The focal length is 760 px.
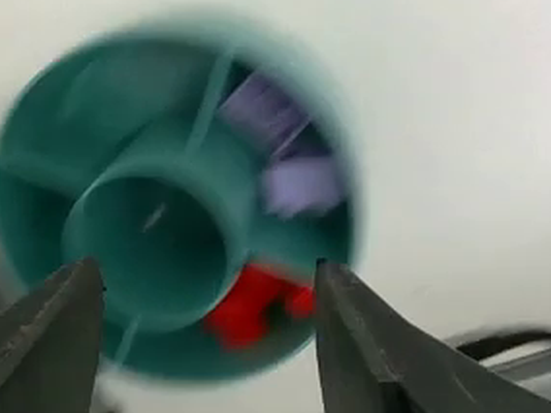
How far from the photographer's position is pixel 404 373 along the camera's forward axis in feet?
0.296

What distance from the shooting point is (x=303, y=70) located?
359mm

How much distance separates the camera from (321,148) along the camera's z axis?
0.317 meters

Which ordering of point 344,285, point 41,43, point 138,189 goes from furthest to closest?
point 41,43 > point 138,189 > point 344,285

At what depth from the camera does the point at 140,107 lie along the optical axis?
13.47 inches

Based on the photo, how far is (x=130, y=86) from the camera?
0.337 m

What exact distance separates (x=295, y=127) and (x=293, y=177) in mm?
21

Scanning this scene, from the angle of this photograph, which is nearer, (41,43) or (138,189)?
(138,189)

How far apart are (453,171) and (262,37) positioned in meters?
0.111

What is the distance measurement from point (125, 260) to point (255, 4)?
13.6 centimetres

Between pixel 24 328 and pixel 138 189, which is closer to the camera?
pixel 24 328

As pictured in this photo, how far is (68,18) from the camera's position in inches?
14.19

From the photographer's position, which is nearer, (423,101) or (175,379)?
(175,379)

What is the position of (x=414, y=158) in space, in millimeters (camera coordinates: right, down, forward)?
(66, -24, 369)

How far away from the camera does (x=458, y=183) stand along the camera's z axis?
37.2 cm

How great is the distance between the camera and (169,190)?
326 mm

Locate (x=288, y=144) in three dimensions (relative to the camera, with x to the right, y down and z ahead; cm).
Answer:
(0.5, -2.6, 31.7)

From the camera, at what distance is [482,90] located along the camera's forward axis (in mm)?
355

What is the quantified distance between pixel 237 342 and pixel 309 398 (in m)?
0.117

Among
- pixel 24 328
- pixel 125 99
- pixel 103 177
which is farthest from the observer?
pixel 125 99

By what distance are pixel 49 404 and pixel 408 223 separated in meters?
0.290

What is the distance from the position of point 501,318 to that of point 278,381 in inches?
4.82

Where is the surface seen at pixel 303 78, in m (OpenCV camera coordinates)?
(0.013, -0.061, 0.360)
